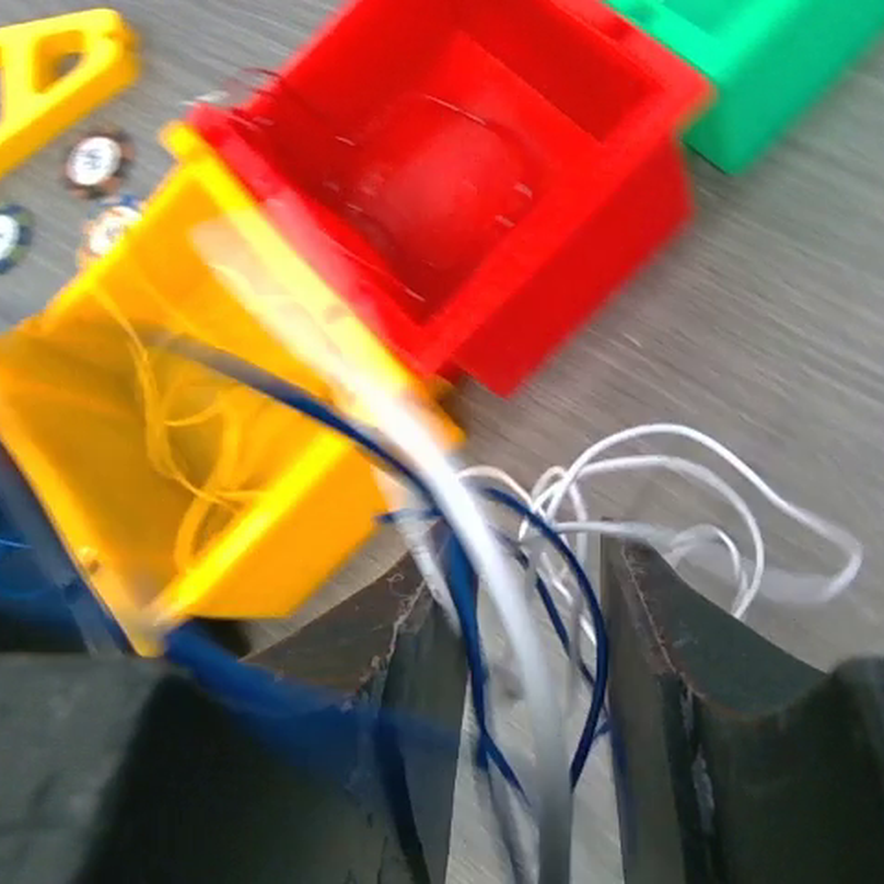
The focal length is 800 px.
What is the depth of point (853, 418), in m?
0.273
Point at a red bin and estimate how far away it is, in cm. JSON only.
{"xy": [452, 146], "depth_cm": 33.9}
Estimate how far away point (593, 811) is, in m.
0.267
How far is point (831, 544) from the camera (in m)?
0.266
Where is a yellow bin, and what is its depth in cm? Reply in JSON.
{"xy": [212, 501], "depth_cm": 32.3}
